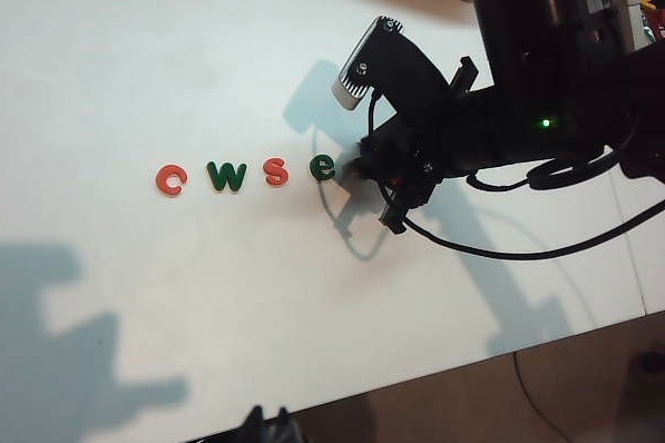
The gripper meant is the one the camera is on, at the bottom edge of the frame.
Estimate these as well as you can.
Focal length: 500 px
Operator: Fingertips to the orange letter at column 277, row 175, what's the distance?
Robot: 14.0 inches.
Operator: Do you know how far the fingertips are from the green letter at column 225, row 175?
Robot: 13.4 inches.
